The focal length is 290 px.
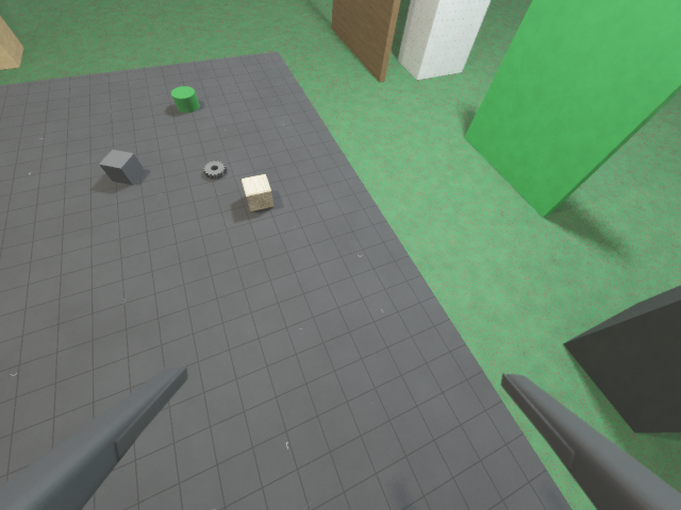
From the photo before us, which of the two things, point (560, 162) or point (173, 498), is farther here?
point (560, 162)

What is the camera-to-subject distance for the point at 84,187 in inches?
15.23

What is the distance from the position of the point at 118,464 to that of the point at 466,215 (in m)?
1.47

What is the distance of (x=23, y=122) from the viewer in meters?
0.44

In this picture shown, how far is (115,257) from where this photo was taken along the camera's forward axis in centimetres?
33.6

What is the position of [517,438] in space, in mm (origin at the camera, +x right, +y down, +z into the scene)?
(163, 169, 269)

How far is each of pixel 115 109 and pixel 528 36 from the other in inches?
61.97

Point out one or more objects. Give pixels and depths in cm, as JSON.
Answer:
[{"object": "gear", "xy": [215, 170], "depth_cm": 40.9}, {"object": "block", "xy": [258, 192], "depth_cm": 36.3}, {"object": "cylinder", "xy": [185, 99], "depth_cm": 46.8}, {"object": "cube", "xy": [122, 167], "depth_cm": 37.2}]

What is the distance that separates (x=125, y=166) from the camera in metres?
0.38

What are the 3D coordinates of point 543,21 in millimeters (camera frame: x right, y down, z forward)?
(824, -949, 1186)

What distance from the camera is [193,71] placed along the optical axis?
1.812 ft

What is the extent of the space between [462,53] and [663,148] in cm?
141.0

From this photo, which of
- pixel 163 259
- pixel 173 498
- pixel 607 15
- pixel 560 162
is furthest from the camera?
pixel 560 162

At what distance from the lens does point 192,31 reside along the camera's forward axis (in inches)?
86.84

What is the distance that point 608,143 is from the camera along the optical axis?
1113 mm

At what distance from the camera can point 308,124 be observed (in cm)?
49.2

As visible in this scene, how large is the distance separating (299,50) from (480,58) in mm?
1420

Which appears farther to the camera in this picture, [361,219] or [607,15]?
[607,15]
